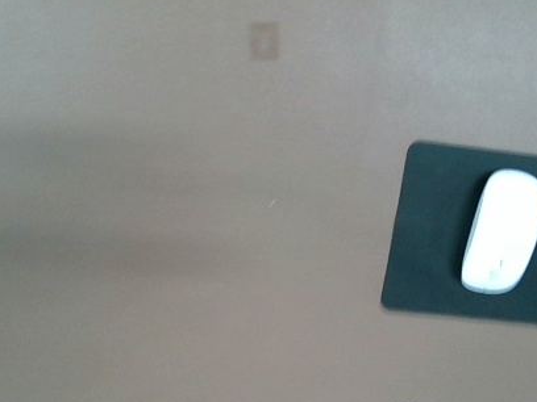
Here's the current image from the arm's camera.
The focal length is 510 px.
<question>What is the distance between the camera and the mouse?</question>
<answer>44.2 centimetres, roughly.</answer>
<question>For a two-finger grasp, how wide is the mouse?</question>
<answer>Around 6.0 centimetres, I'd say.</answer>
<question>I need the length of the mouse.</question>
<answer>That's around 11.6 centimetres.</answer>
